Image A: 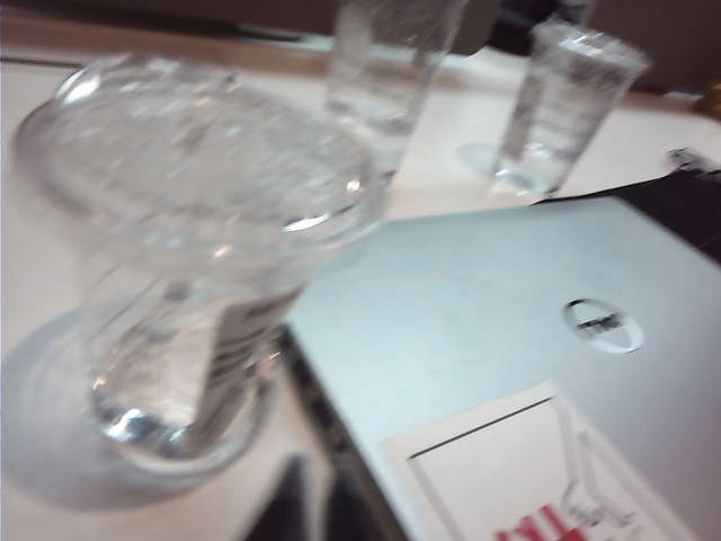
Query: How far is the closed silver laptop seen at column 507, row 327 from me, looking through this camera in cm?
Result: 25.2
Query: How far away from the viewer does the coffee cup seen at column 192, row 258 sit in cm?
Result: 11.2
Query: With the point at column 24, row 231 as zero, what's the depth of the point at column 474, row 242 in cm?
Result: 5.8
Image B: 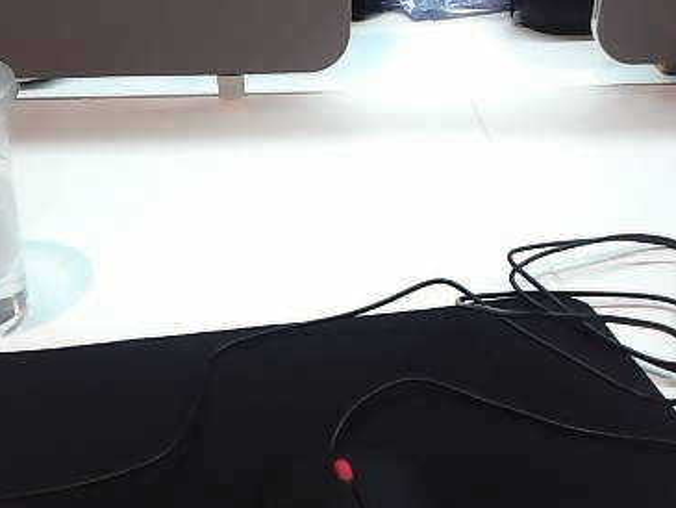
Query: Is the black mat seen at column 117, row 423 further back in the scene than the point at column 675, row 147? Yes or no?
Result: no
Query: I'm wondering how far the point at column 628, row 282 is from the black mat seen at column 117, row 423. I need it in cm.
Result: 27.0
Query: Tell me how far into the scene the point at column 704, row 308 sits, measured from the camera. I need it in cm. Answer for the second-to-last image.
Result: 31.9
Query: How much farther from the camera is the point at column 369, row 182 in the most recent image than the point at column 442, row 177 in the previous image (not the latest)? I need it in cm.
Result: 11.8
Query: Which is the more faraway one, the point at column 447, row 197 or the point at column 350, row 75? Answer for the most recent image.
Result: point at column 350, row 75
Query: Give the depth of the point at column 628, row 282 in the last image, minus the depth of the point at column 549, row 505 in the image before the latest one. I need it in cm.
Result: 27.2
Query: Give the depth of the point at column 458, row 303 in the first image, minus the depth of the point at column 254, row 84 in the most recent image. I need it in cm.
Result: -48.7
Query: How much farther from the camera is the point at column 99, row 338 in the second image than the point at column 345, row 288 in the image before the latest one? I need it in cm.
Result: 16.0
